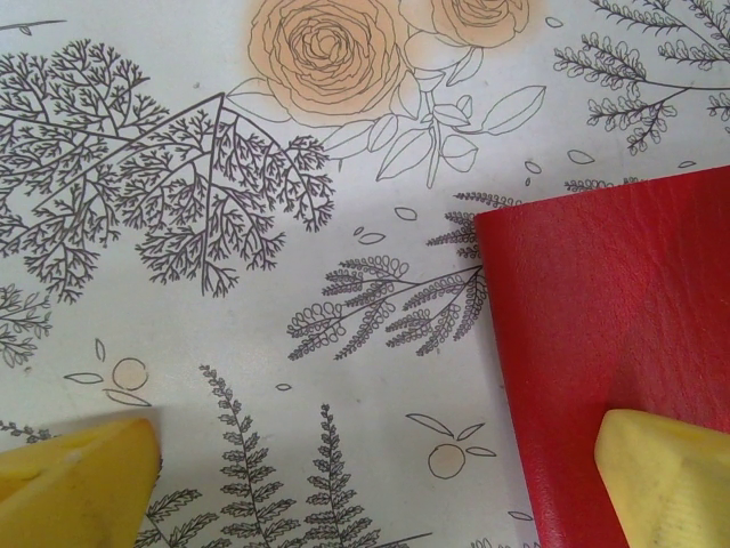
Looking at this photo, would you say pixel (100,449) is nearer to the camera than pixel (495,433)? Answer yes or no.
Answer:
yes
Say the depth of pixel (157,46). [millimetres]
Answer:
105mm.
Guess how far pixel (639,301) is from the lens. [millimetres]
Answer:
It's about 94mm away.
